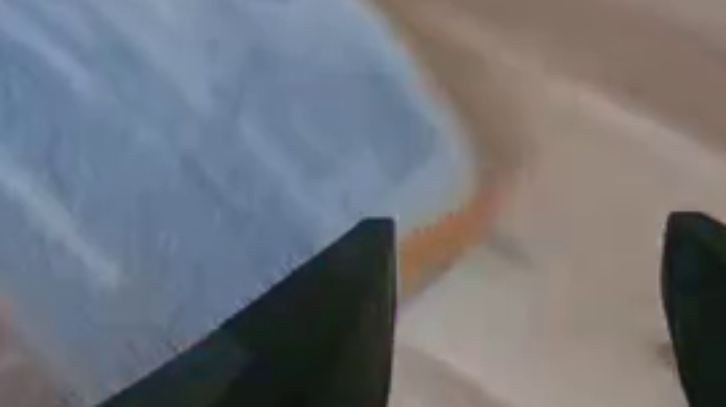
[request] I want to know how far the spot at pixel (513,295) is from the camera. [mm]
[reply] 217
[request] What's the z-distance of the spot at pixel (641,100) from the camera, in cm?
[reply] 18.0
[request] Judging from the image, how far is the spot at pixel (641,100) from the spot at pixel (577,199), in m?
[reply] 0.029
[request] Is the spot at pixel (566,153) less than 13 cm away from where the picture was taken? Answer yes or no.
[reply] no
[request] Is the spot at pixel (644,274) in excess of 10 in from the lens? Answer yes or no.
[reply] no
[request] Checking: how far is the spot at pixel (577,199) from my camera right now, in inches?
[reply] 7.8
